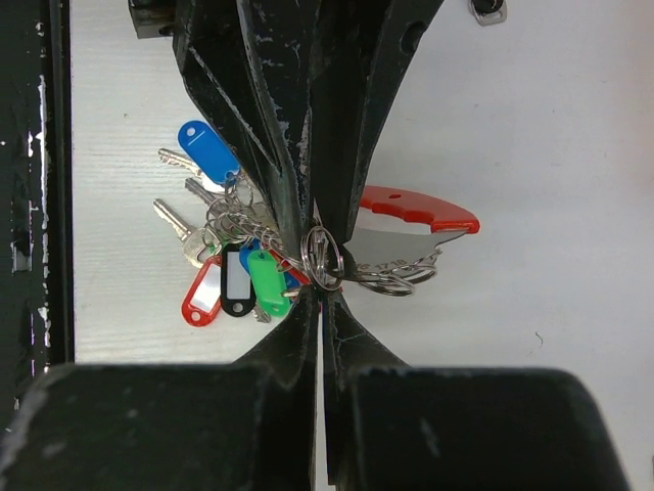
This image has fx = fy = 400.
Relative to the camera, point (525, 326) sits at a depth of 272 mm.
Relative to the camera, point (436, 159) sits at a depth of 270 mm.
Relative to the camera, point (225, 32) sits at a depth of 117 mm.
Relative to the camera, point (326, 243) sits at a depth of 141 mm.
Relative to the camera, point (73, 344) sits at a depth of 244 mm.
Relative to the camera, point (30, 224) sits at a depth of 242 mm.
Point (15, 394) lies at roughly 238 mm from the camera.
